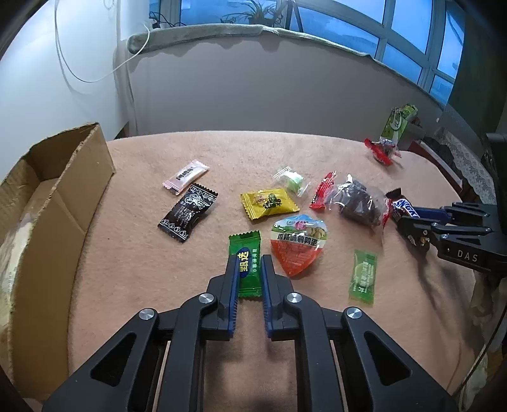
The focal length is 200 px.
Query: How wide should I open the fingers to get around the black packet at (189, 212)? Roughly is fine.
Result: Approximately 1 in
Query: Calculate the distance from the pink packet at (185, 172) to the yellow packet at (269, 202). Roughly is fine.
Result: Approximately 4 in
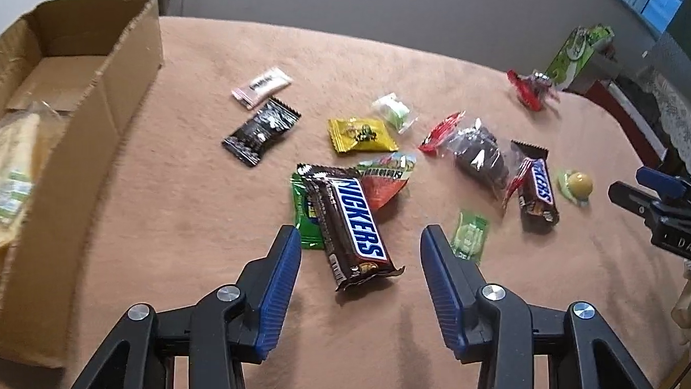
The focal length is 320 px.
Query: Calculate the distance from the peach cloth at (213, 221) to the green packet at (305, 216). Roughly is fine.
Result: Approximately 2 in
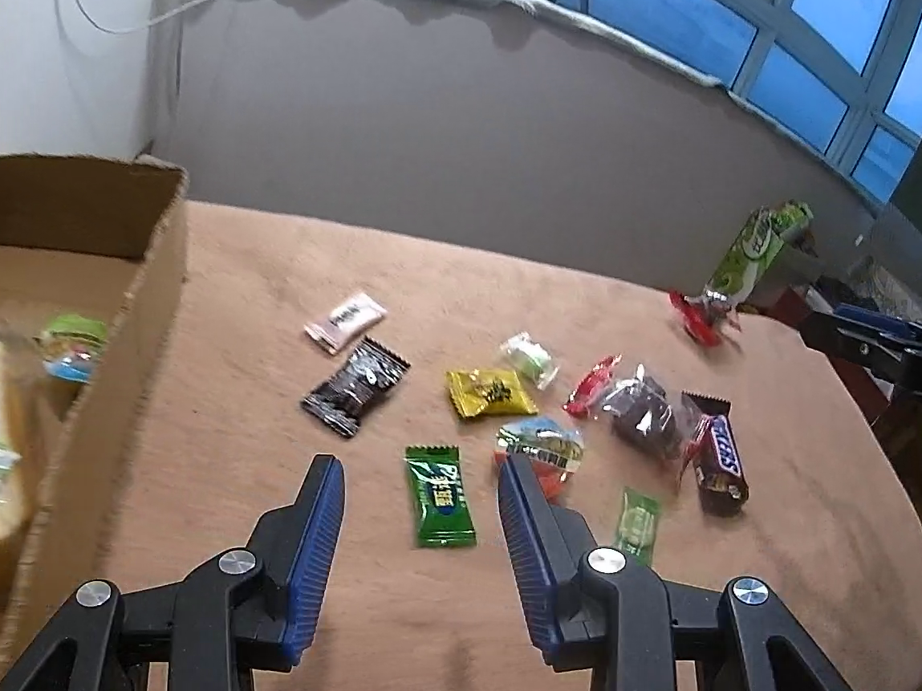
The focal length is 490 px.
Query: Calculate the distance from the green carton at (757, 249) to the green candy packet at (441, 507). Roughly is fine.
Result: Approximately 37 in
